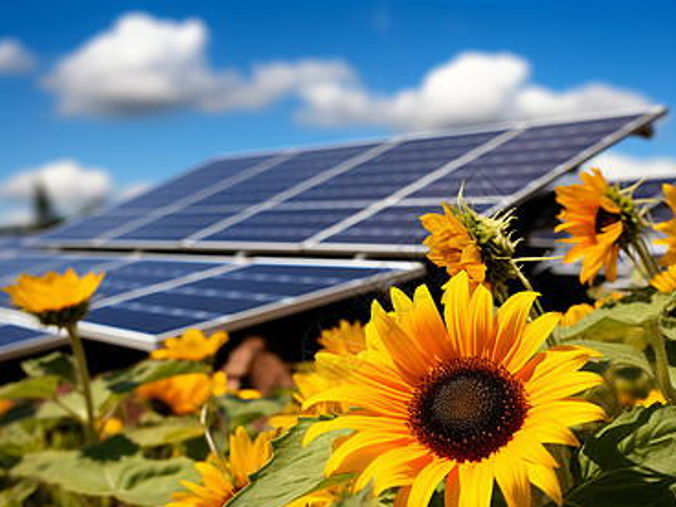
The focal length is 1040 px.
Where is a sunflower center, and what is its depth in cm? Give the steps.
Pixel: (467, 408)
Opposite edges: (408, 423), (526, 395)
Apparent span = sqrt((526 - 408)^2 + (423 - 395)^2) = 121 px
Physical span ≈ 7.7 cm
Distance = focal length * physical span / apparent span = 1040 * 7.7 / 121 = 66.2 cm
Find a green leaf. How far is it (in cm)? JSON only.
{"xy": [673, 445], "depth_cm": 66.4}
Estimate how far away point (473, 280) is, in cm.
68.5
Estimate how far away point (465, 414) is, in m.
0.65
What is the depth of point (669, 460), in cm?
66.1
